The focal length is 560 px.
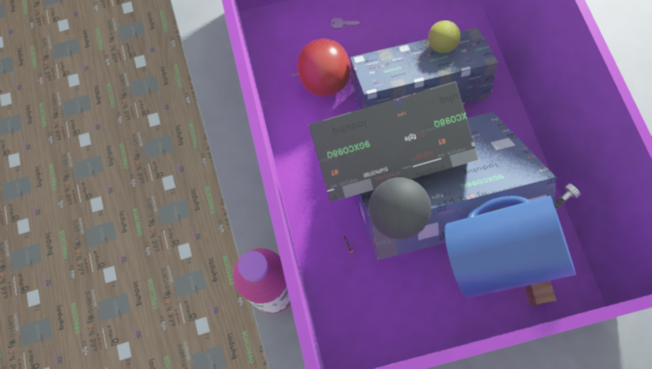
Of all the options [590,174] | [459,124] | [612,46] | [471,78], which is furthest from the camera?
[612,46]

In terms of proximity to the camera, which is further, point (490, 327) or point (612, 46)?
point (612, 46)

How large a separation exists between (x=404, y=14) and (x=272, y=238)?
0.415m

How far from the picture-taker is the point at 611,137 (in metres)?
0.627

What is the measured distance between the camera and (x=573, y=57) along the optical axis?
26.08 inches

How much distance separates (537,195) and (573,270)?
0.137 meters

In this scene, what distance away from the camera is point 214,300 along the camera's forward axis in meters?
1.499

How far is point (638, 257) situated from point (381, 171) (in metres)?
0.307

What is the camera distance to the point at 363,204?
665 mm

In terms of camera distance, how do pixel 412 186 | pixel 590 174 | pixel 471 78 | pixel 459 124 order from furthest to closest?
pixel 471 78
pixel 590 174
pixel 459 124
pixel 412 186

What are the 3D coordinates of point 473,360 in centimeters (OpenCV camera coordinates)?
(18.9, 22.7, 71.6)

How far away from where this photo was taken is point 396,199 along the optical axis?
56.8 cm

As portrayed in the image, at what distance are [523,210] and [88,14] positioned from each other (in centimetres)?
168.9

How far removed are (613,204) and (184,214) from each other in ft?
3.882

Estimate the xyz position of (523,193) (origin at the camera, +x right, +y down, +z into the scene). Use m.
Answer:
(0.227, 0.010, 0.642)

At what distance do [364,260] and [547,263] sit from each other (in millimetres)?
281

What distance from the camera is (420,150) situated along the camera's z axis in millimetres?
629

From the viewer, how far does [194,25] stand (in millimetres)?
893

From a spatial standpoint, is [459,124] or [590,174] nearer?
[459,124]

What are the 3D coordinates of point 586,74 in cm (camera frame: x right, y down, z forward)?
(30.2, -12.8, 64.6)

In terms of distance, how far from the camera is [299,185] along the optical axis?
797 millimetres

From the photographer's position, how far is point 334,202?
78.7 cm

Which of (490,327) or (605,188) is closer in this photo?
(605,188)
